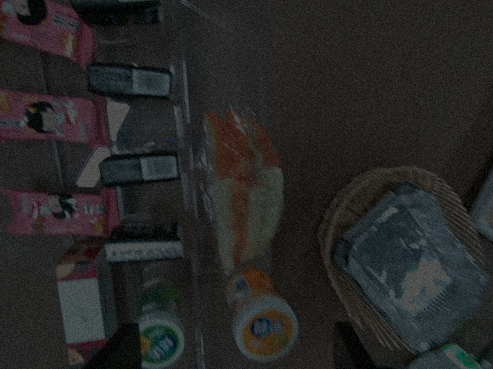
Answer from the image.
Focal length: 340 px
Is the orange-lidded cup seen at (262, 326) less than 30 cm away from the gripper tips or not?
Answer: yes
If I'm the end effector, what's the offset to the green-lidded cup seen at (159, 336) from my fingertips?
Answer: left: 8.9 cm, down: 9.0 cm, forward: 16.0 cm
